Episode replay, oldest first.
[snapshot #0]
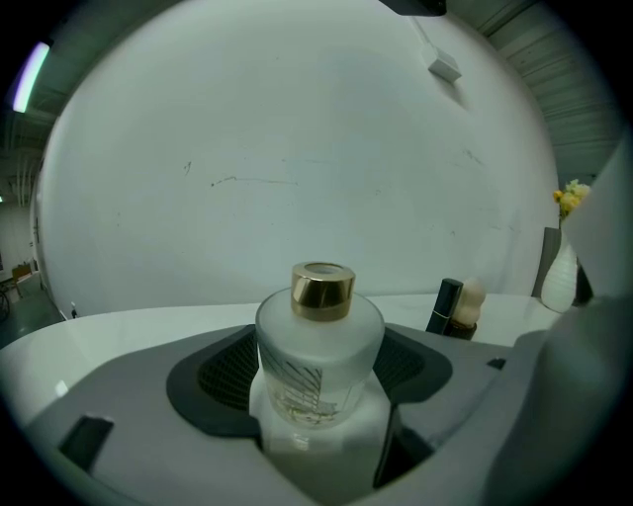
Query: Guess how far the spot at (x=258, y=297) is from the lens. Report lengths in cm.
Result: Maybe 22.9 centimeters.
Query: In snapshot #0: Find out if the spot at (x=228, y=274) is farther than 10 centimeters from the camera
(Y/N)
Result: Y
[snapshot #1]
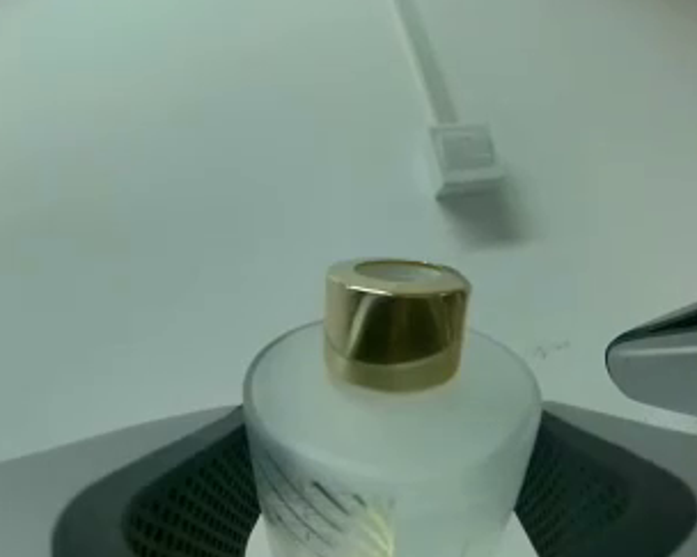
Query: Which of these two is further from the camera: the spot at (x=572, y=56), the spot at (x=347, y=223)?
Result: the spot at (x=572, y=56)
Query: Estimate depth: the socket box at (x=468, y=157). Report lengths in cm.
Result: 38.7 centimeters or so.
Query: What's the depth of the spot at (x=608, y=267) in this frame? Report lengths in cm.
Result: The camera is 42.4 centimeters from the spot at (x=608, y=267).
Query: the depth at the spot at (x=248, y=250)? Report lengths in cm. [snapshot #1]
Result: 40.2 centimeters from the camera.
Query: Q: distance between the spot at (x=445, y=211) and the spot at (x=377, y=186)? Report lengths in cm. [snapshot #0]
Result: Around 15.6 centimeters.
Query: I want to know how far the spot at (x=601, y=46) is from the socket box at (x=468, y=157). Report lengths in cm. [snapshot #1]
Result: Around 51.2 centimeters, point to point.
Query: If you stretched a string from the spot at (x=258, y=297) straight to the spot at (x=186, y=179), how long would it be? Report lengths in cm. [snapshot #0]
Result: It's about 23.1 centimeters.
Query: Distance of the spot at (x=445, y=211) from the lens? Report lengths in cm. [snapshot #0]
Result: That's 22.9 centimeters.
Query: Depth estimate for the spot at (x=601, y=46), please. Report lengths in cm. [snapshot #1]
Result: Roughly 50.8 centimeters.
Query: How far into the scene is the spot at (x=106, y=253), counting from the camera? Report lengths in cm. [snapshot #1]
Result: Roughly 39.2 centimeters from the viewpoint.
